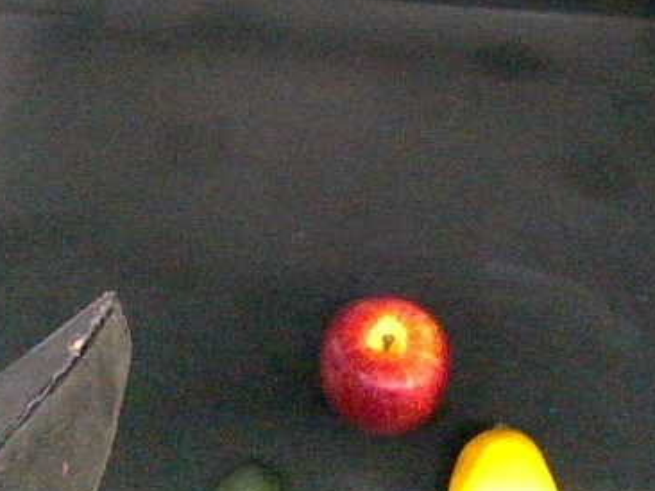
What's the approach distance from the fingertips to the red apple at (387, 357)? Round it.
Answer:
23 centimetres
